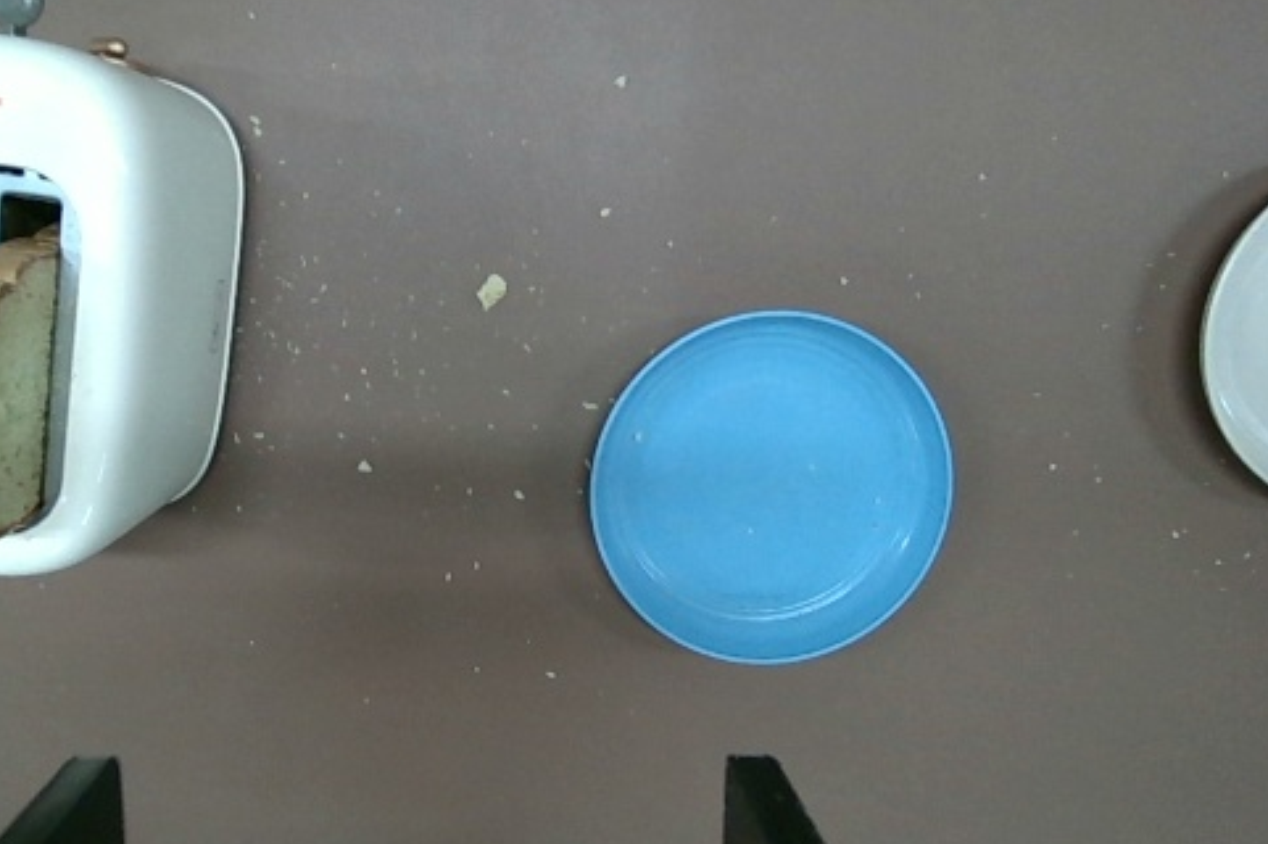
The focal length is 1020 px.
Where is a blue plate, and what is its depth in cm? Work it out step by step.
Position in the image: (773, 460)
Opposite edges: (591, 487), (950, 487)
Span in the image = 950 - 591 = 359 px
Physical span ≈ 19.6 cm
Distance from the camera = focal length × physical span / span in the image = 1020 × 19.6 / 359 = 55.7 cm
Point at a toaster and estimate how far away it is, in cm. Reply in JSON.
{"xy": [27, 135], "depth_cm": 39.5}
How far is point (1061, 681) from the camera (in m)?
0.596
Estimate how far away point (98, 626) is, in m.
0.594
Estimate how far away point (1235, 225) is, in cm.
55.4
